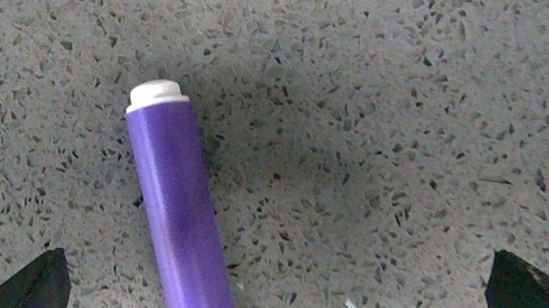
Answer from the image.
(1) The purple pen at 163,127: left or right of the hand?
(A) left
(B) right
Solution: A
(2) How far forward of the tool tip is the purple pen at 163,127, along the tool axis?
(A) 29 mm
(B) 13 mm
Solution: A
